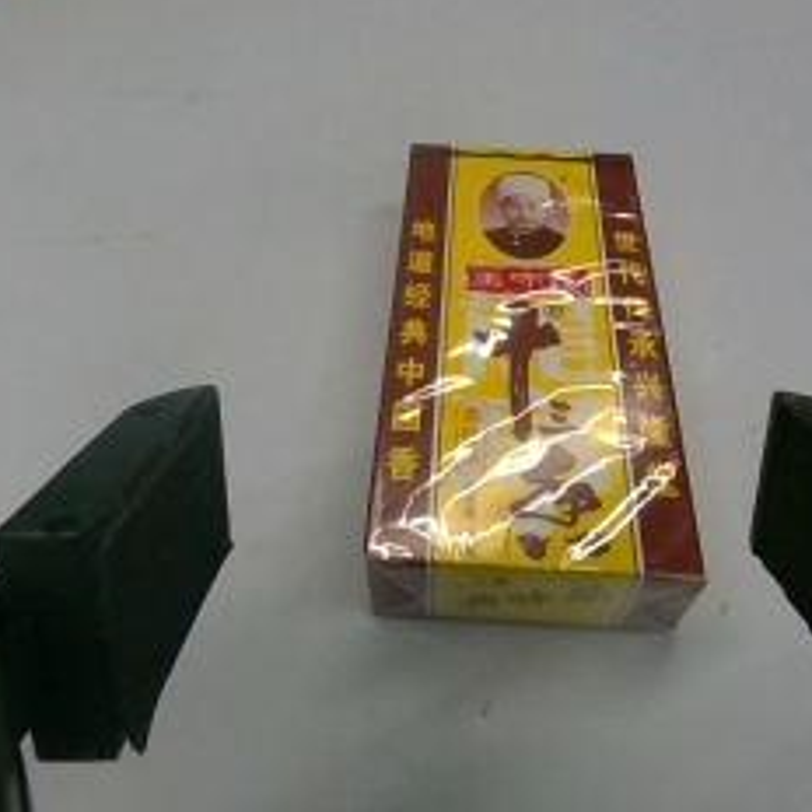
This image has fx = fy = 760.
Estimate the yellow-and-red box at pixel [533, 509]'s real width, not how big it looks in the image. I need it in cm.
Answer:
5.8
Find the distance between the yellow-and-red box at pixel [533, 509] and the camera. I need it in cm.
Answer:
13.5
